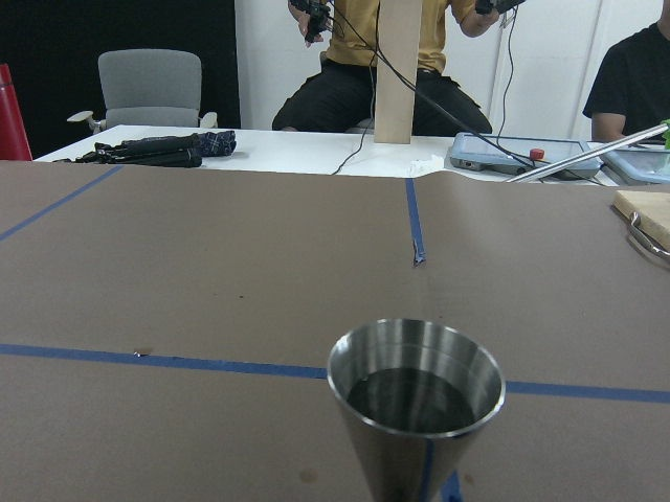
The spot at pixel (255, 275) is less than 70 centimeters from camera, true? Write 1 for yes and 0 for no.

1

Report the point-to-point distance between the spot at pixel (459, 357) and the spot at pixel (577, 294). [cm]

About 29.4 centimeters, straight-line.

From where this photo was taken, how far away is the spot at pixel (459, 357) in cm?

Estimated at 14.8 centimeters.

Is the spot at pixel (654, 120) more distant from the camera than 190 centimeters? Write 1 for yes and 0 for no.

0

